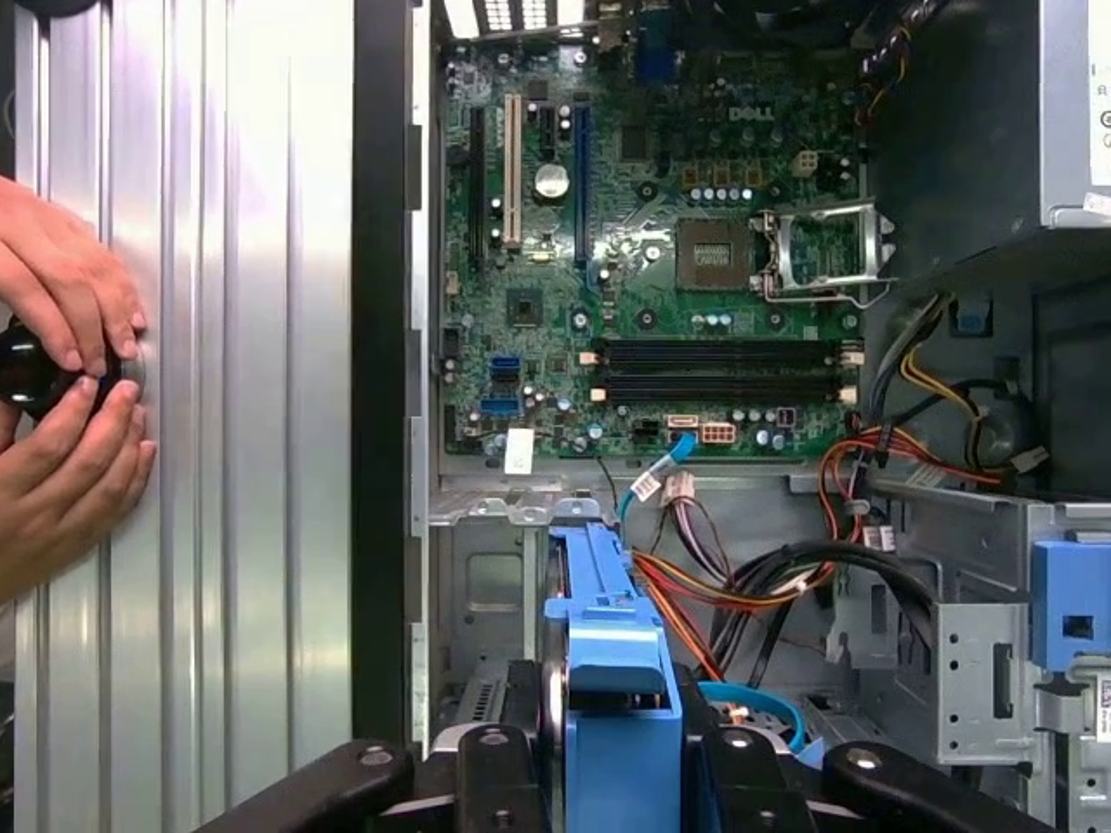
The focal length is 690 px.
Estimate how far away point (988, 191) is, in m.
0.29
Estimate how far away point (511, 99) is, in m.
0.39
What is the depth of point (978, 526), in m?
0.28
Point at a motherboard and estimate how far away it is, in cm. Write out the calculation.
Pixel: (622, 181)
Endpoints: (651, 451), (654, 54)
Size in pixels = sqrt((654 - 651)^2 + (451 - 54)^2) = 397 px
Physical size ≈ 22.5 cm
Distance = focal length * physical size / size in pixels = 690 * 22.5 / 397 = 39.1 cm
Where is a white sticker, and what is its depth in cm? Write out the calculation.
Pixel: (518, 441)
Endpoints: (517, 475), (520, 430)
Size in pixels = sqrt((520 - 517)^2 + (475 - 430)^2) = 45 px
Physical size ≈ 2.3 cm
Distance = focal length * physical size / size in pixels = 690 * 2.3 / 45 = 35.3 cm
